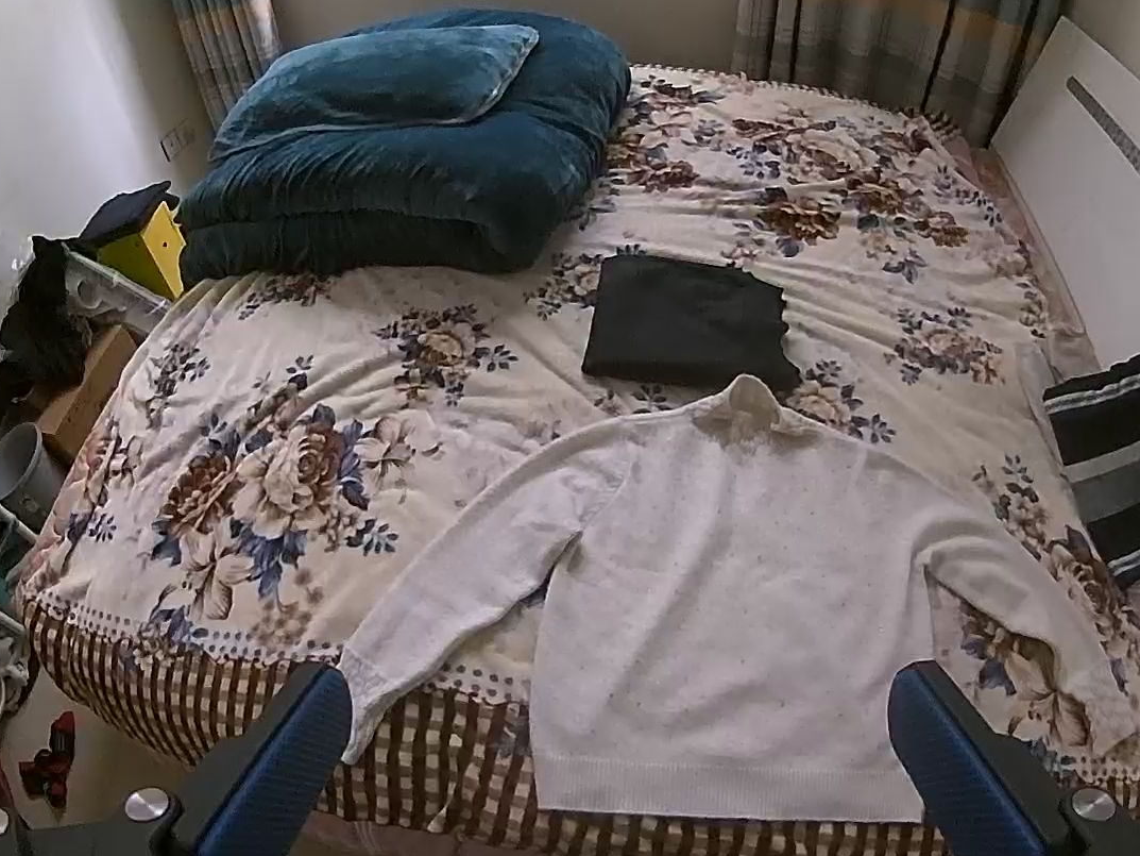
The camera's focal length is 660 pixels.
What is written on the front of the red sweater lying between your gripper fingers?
The sweater there is white, not red, and no writing can be seen on it.
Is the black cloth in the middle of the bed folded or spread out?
Folded
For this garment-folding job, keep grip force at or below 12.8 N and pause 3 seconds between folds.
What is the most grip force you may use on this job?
12.8 N
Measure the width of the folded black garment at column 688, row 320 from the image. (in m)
Approximately 0.297 metres
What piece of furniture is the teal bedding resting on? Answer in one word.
Bed
